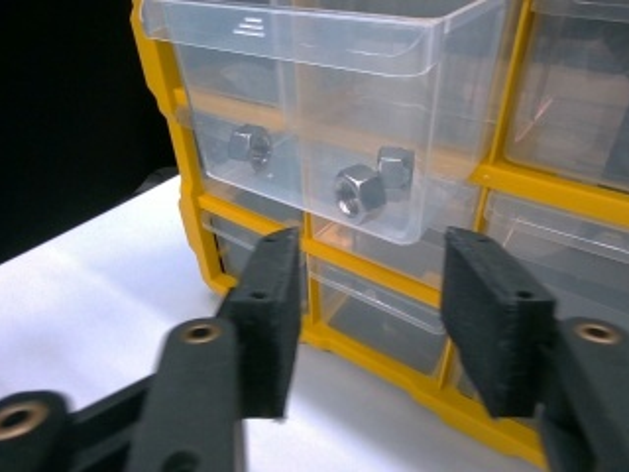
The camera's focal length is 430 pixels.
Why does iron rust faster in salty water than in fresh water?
Dissolved salt makes the water conduct electricity better, which speeds up the reactions that cause rust.

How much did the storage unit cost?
I can't tell from the photo what the storage unit cost.

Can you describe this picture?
Two black gripper fingers are in front of a storage unit with clear drawers, one of which is pulled out and holds some metal nuts.

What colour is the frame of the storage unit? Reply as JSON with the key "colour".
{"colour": "yellow"}

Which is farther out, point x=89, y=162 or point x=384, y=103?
point x=89, y=162

